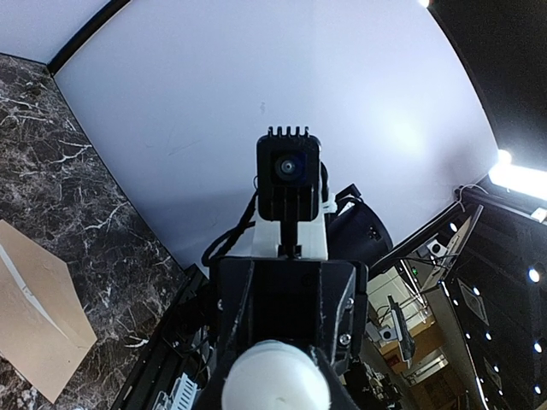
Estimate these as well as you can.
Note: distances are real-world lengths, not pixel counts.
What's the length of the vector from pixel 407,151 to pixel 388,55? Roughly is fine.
About 0.25 metres.
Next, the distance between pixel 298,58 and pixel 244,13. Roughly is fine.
I'd say 0.19 metres.
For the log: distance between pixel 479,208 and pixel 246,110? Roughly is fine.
My estimate is 0.61 metres.
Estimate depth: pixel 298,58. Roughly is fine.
Depth: 0.65 metres.
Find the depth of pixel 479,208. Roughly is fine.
I'd estimate 0.56 metres.
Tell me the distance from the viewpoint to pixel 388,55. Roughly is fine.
Around 0.64 metres.
